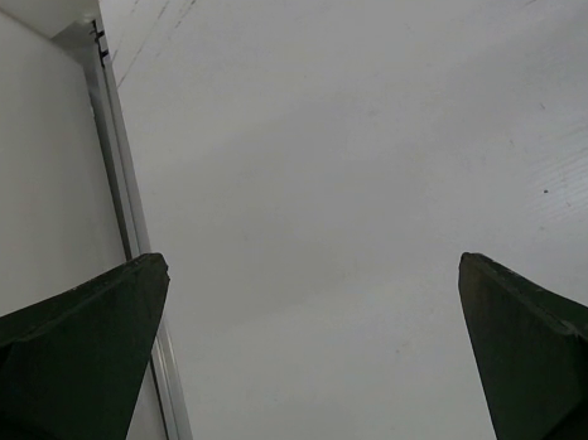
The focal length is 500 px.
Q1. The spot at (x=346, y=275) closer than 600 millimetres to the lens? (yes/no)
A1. Yes.

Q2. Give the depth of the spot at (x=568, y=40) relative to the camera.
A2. 351 millimetres.

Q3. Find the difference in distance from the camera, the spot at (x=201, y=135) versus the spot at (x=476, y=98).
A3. 113 millimetres.

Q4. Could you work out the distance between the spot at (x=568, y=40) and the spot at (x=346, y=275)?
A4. 246 millimetres.

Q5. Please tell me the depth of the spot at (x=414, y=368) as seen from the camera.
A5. 360 millimetres.

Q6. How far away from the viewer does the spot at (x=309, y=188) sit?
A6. 424 millimetres.

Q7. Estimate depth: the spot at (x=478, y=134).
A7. 369 millimetres.

